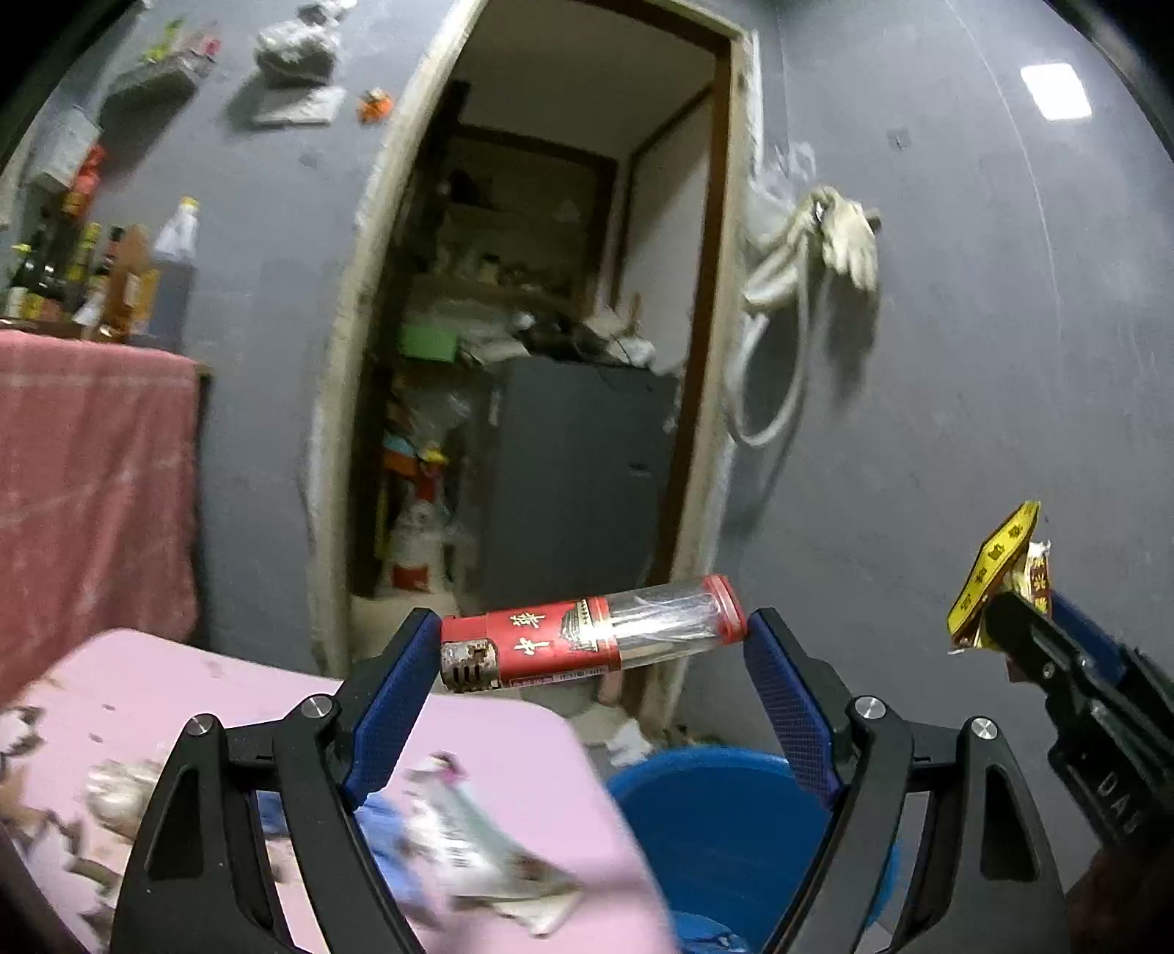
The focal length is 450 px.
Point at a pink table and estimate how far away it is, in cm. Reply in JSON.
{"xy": [469, 741], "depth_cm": 27.6}
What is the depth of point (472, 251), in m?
1.812
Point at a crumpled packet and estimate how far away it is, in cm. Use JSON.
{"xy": [478, 828], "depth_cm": 17.6}
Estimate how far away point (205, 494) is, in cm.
55.0
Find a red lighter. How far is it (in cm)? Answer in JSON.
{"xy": [587, 632], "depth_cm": 11.2}
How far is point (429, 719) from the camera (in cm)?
29.0
